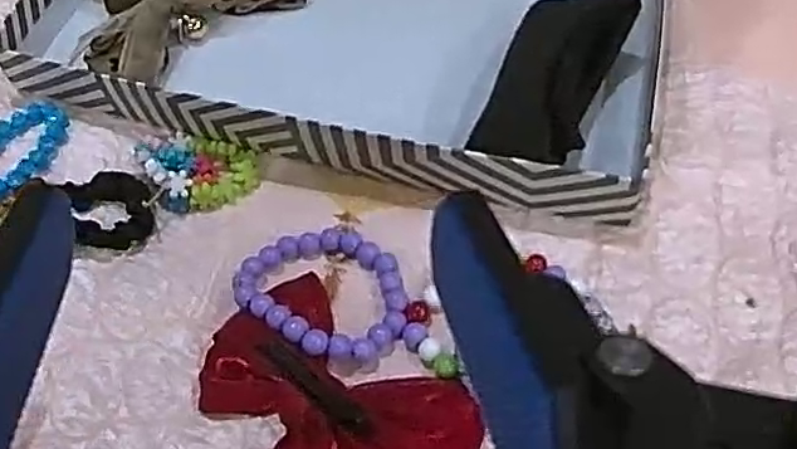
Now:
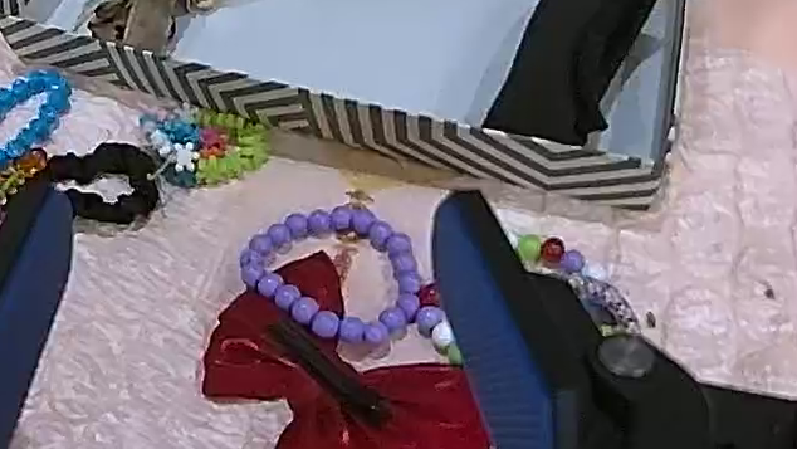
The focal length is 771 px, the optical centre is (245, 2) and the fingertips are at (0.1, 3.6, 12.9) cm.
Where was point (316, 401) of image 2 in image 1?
[305, 416]
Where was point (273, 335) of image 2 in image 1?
[264, 353]
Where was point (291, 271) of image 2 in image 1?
[281, 291]
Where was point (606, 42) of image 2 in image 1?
[583, 63]
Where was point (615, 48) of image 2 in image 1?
[593, 69]
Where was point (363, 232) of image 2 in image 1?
[351, 253]
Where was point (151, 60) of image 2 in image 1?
[144, 91]
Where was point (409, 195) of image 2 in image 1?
[395, 216]
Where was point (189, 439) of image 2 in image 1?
out of view
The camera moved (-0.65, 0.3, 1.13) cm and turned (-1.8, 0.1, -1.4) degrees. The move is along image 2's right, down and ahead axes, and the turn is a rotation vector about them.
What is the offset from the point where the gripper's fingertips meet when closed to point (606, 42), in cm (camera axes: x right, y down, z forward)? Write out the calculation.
Same point in image 1: (583, 63)
Lens distortion: too large to triangulate
Depth ≈ 28.2 cm
Right of the camera ≈ 14.3 cm
Down from the camera ≈ 1.6 cm
Offset = (right, down, depth) − fingertips = (14.3, 1.6, 28.2) − (0.1, 3.6, 12.9) = (14.2, -2.0, 15.3) cm
Between the fingers? no
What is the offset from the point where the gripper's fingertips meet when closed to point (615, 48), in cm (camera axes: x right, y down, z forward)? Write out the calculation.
Same point in image 1: (593, 69)
Lens distortion: too large to triangulate
Depth ≈ 28.4 cm
Right of the camera ≈ 14.9 cm
Down from the camera ≈ 1.8 cm
Offset = (right, down, depth) − fingertips = (14.9, 1.8, 28.4) − (0.1, 3.6, 12.9) = (14.8, -1.8, 15.5) cm
Between the fingers? no
